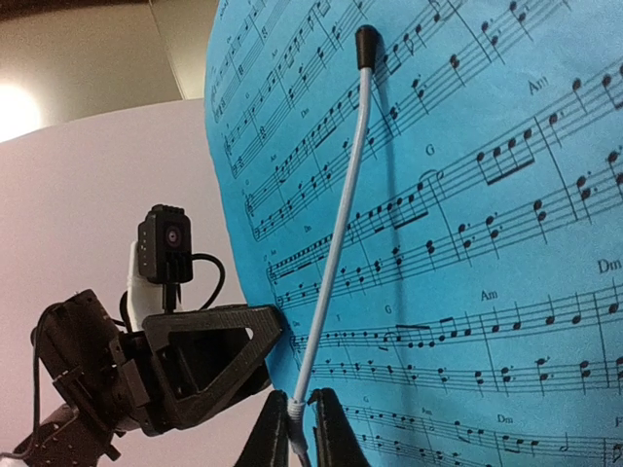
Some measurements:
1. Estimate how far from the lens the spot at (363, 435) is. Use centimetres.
12.8 cm.
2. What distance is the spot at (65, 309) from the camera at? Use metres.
0.204 m.
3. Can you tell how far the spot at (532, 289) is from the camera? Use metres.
0.064 m.
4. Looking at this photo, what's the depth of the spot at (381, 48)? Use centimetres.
8.3 cm.
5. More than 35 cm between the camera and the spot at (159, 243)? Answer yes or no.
No.
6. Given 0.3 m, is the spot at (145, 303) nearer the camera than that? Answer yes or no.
Yes.
